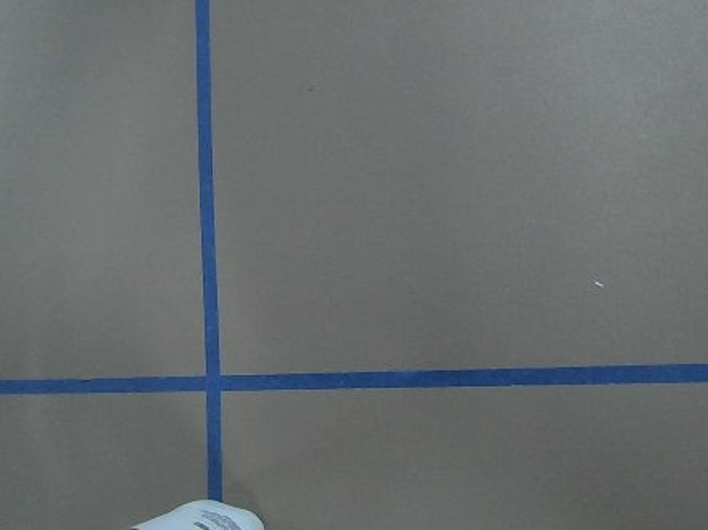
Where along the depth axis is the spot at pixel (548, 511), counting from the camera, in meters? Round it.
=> approximately 0.42 m
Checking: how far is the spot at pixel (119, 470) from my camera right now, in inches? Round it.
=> approximately 19 in
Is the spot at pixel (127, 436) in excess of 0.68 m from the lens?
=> no
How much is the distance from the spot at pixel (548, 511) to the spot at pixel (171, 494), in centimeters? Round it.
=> approximately 23 cm
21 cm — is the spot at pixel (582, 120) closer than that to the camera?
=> no
